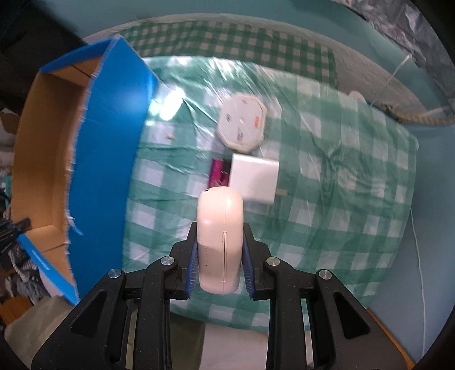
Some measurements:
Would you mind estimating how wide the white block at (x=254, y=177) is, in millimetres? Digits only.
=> 51
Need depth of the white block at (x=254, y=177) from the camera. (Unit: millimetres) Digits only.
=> 180
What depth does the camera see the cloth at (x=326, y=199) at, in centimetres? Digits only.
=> 19.7
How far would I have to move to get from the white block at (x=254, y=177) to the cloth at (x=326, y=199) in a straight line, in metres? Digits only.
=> 0.107
